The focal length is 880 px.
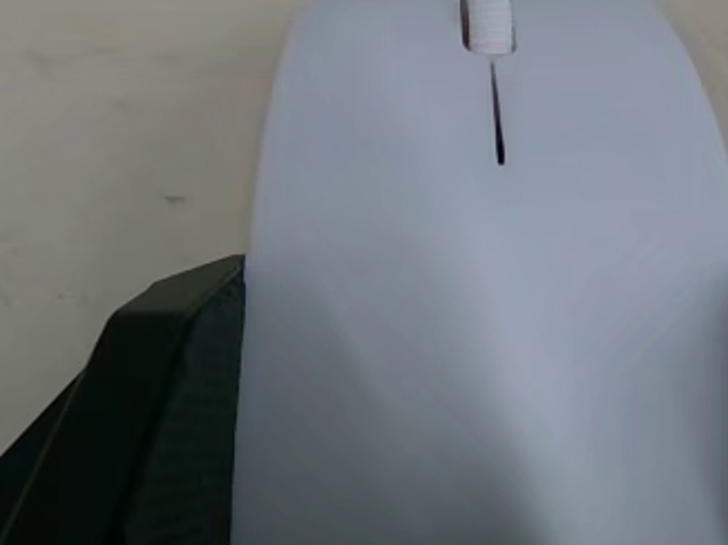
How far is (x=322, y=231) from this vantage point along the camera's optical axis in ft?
0.306

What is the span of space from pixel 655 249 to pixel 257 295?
0.041 m

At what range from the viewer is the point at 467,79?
103 mm

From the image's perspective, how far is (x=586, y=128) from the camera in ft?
0.325

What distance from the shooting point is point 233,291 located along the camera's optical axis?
89 mm

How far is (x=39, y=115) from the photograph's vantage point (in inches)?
5.37

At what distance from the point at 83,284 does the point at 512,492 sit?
0.069m

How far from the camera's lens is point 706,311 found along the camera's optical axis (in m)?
0.087

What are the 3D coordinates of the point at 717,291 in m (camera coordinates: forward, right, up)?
(0.089, 0.036, -0.002)

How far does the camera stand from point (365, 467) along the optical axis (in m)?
0.082

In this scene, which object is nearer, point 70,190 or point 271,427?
point 271,427

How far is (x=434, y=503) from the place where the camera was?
80mm

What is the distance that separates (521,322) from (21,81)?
9.6 centimetres

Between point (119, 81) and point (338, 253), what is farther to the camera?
point (119, 81)

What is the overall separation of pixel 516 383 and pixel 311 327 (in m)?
0.021

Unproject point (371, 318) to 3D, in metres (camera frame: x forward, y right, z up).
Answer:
(0.087, 0.001, -0.004)

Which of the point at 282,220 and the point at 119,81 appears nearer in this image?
the point at 282,220

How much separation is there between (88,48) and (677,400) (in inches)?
4.29

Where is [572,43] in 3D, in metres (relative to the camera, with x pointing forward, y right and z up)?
(0.109, 0.027, 0.029)

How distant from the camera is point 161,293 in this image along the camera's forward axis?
85 mm
